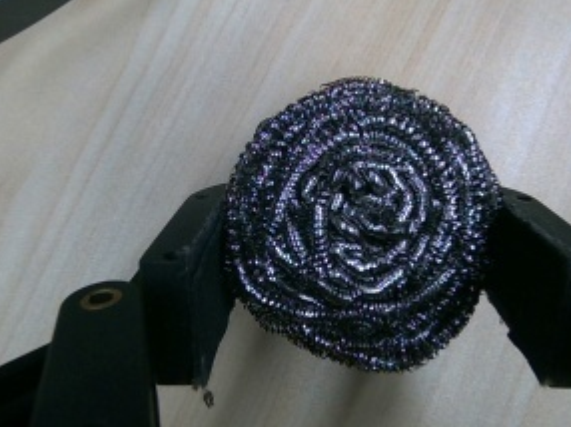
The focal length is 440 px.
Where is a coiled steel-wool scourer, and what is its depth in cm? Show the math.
Position in the image: (362, 196)
Opposite edges: (319, 353), (400, 88)
Size in the image = sqrt((400 - 319)^2 + (353 - 88)^2) = 277 px
Physical size ≈ 5.4 cm
Distance from the camera = focal length * physical size / size in the image = 440 * 5.4 / 277 = 8.6 cm
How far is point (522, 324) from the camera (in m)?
0.08
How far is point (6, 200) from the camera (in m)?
0.12
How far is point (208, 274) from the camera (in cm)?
7.8
